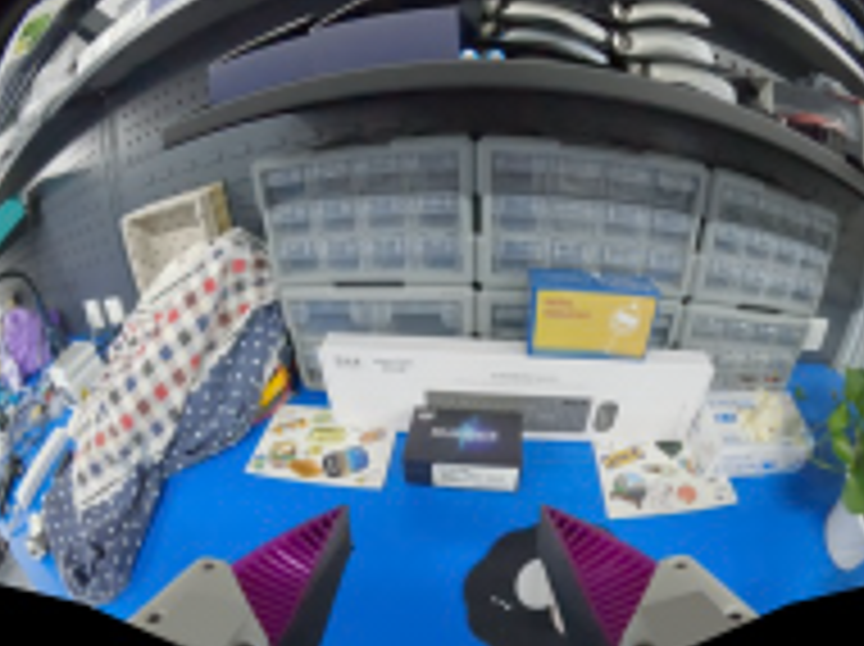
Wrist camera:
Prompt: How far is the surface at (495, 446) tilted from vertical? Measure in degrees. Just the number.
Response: 86

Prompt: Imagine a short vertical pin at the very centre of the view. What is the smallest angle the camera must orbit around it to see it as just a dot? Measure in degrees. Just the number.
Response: 61

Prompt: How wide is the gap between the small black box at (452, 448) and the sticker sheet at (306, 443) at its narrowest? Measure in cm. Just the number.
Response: 4

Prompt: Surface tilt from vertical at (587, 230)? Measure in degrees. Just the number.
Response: 2

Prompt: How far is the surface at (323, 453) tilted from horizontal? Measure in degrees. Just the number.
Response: 1

